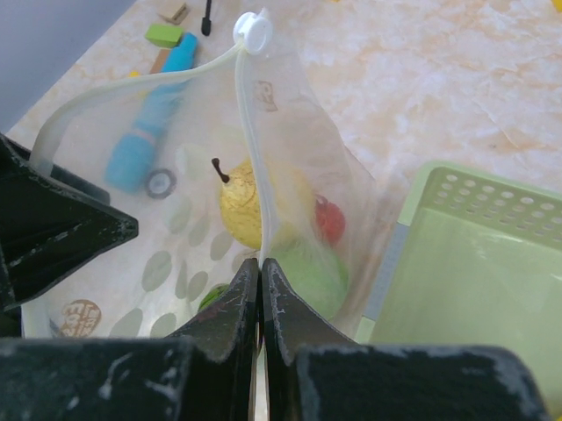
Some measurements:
The basket seen at (x=514, y=211) nearer to the lens than pixel (x=235, y=188)? Reply YES or NO.
NO.
Distance of pixel (x=234, y=333) from the lens, in centimeters? Reply in plain English.
It's 7.7 cm away.
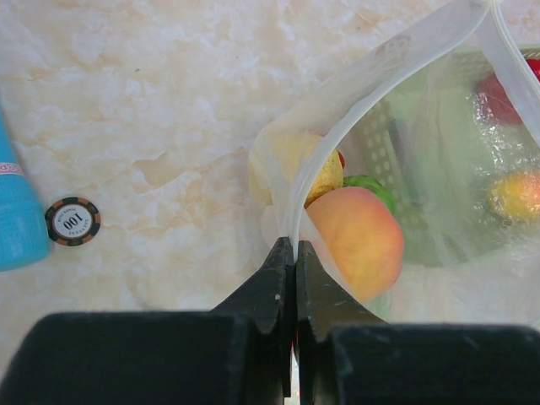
Pixel (x=299, y=273) nearer to the lens than pixel (x=154, y=185)? Reply YES or NO.
YES.
Distance of pixel (x=417, y=199) from the lens, in centimeters? Reply in plain English.
It's 31.0 cm away.
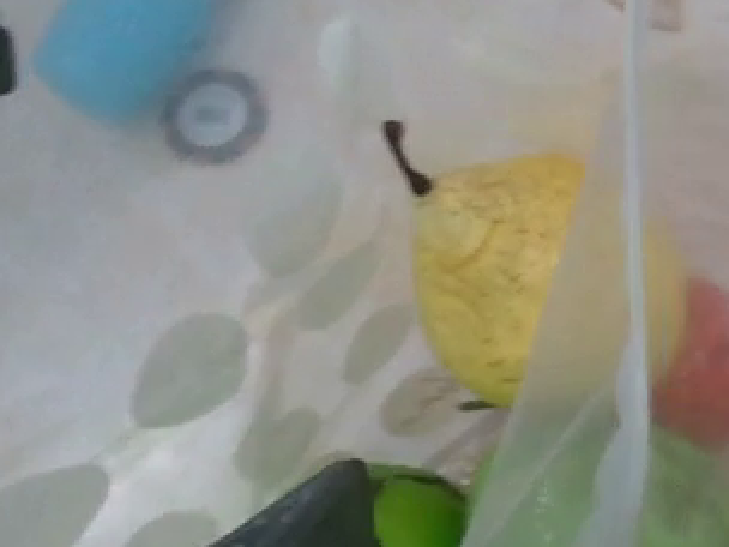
Pixel (x=334, y=519) nearer to the lens than the zip-top bag seen at (x=68, y=358)? Reply YES or NO.
YES.
Distance of pixel (x=205, y=483) from the lens, in centimeters? Reply in plain English.
It's 38.0 cm away.
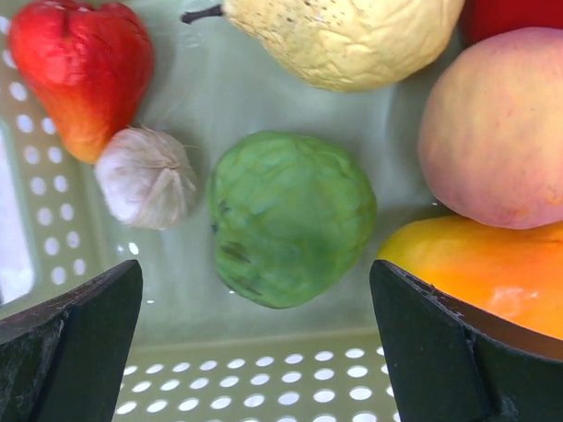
Distance of the garlic bulb seen at (x=148, y=178) from the lens, in centimeters? Reply in plain English.
It's 17.7 cm away.
